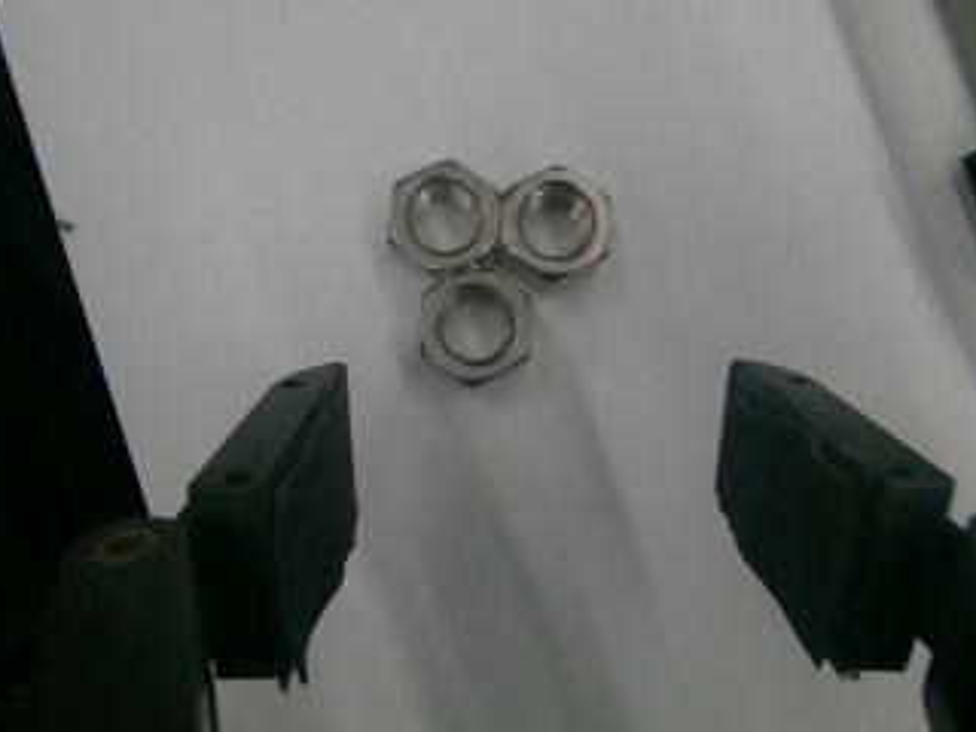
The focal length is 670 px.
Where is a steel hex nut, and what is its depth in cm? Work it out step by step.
Position in the image: (556, 190)
Edges: (504, 253), (607, 201)
Size in pixels = √((607 - 504)² + (253 - 201)²) = 115 px
Physical size ≈ 2.2 cm
Distance = focal length × physical size / size in pixels = 670 × 2.2 / 115 = 12.8 cm
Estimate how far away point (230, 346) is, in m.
0.134
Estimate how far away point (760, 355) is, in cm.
13.6
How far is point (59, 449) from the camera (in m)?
0.132
